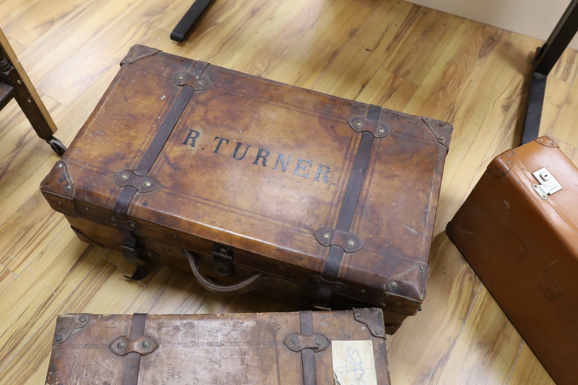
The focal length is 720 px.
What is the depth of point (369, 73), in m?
1.79
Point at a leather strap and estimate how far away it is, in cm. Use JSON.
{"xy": [147, 165], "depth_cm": 135.5}
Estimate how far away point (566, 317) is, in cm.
131.6
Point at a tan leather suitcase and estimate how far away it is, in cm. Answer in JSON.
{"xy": [257, 184], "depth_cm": 135.1}
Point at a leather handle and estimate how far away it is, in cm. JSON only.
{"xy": [223, 288], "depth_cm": 132.3}
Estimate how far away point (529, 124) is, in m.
1.69
